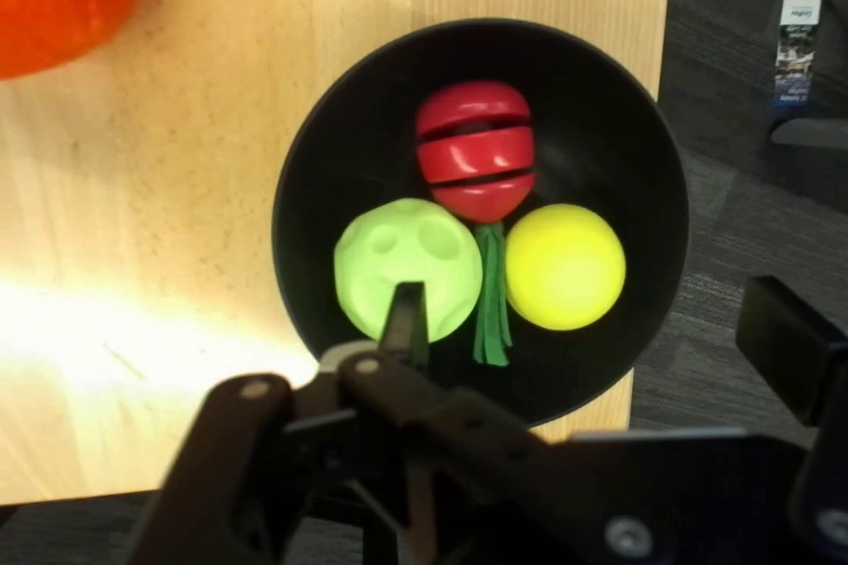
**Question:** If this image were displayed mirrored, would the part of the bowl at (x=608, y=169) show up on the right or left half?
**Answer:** left

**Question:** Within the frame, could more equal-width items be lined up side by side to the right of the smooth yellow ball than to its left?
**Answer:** no

